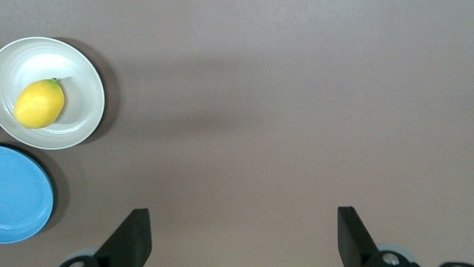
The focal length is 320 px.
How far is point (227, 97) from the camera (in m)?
0.581
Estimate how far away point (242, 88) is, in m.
0.578
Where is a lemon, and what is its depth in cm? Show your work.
Pixel: (39, 102)
Opposite edges: (29, 85), (49, 124)
Size in the image = sqrt((49 - 29)^2 + (124 - 85)^2) = 44 px
Physical size ≈ 7.1 cm
Distance = focal length * physical size / size in the image = 320 * 7.1 / 44 = 51.6 cm
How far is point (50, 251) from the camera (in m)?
0.641
